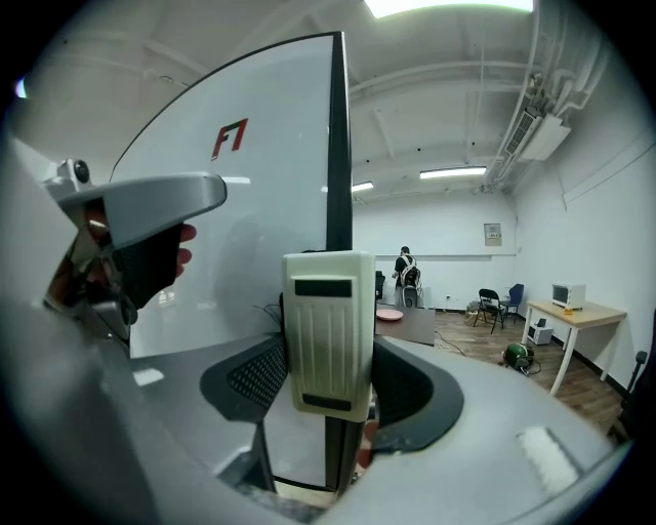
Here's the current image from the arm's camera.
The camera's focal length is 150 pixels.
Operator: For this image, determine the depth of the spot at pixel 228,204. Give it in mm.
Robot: 139 mm
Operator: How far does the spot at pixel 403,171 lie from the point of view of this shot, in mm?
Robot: 2887 mm
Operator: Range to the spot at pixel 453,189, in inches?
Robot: 118.7 in
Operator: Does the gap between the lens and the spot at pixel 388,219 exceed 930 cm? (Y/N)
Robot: N
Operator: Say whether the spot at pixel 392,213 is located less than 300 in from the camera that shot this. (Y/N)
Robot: Y
